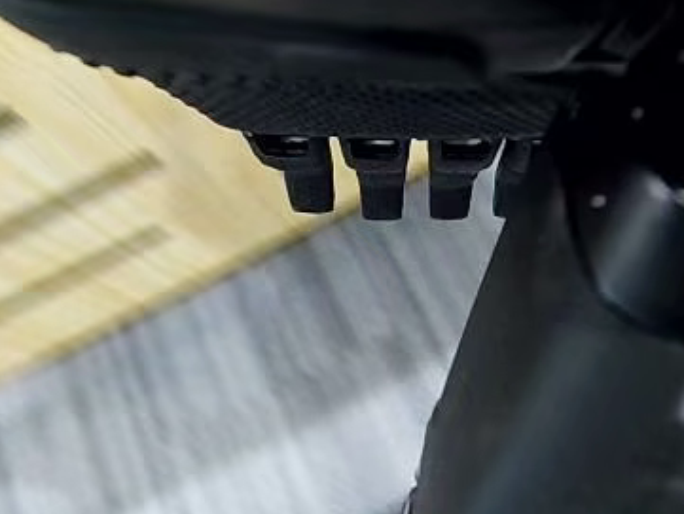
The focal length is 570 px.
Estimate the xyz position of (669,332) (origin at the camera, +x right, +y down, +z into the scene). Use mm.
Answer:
(27, 6, 44)

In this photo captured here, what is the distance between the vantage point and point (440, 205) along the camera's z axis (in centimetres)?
16.4

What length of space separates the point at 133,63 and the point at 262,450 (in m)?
0.649

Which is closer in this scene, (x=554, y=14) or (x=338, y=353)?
(x=554, y=14)

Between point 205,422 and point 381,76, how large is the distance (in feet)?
2.268

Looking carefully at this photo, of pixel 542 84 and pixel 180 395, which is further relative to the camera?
pixel 180 395

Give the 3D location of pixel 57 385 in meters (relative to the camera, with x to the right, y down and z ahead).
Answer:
(-0.353, 0.164, 0.769)

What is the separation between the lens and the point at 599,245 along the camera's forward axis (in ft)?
0.153

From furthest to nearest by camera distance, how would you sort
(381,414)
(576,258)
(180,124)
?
(381,414), (180,124), (576,258)

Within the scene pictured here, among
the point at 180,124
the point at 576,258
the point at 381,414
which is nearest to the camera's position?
the point at 576,258

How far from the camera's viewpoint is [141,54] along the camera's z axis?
0.065 meters

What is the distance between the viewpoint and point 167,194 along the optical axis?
0.456 meters

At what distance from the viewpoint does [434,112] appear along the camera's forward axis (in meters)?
0.076

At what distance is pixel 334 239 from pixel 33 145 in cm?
40.0

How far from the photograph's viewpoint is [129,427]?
72.4 cm

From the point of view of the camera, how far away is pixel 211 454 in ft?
2.239

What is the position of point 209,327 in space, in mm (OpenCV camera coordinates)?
(-161, 89, 735)

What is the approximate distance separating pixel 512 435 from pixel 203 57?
51mm

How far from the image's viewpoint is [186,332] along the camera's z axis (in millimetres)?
741

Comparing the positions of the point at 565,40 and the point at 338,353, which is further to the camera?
the point at 338,353

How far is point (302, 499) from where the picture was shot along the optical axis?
63.3cm

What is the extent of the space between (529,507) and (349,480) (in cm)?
60.5

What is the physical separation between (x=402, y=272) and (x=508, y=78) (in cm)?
62.8
